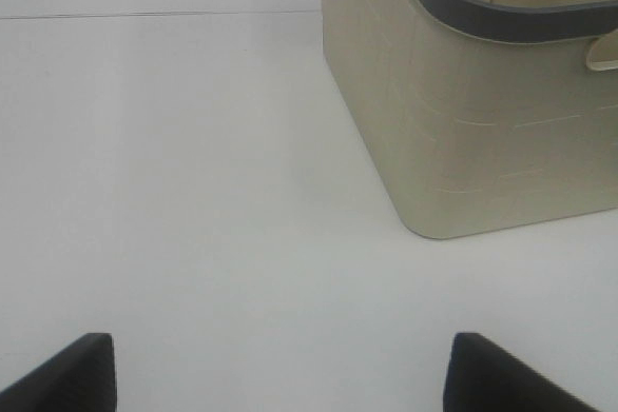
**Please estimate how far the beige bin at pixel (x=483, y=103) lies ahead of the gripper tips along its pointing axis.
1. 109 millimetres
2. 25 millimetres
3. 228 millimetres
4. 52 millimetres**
3.

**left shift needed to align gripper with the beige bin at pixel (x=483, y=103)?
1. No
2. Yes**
1.

